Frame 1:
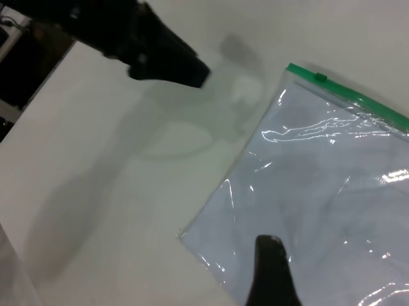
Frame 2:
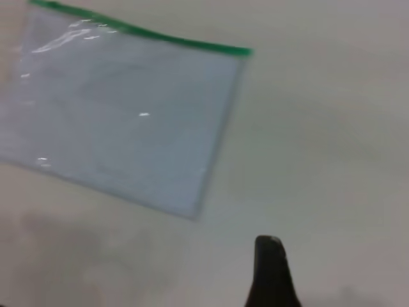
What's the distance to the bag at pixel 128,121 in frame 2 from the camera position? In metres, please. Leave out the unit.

0.504

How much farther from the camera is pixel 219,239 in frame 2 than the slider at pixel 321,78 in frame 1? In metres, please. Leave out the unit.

0.058

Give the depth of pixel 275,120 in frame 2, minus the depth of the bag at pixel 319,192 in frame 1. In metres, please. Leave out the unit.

0.113

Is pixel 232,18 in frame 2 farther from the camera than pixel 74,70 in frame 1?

no

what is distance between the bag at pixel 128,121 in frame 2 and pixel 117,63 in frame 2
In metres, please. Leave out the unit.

0.090

